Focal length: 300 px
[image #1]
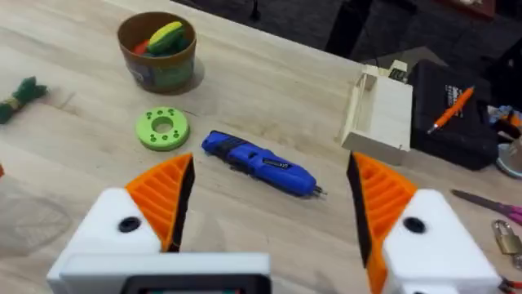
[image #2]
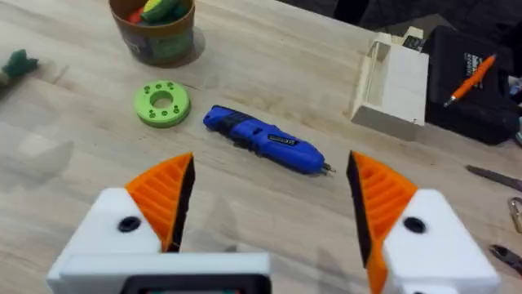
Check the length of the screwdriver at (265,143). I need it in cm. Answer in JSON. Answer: {"estimate_cm": 22.2}
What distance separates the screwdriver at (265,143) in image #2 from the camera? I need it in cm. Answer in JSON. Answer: {"estimate_cm": 46.4}
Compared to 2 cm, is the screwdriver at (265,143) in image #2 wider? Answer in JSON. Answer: {"estimate": true}
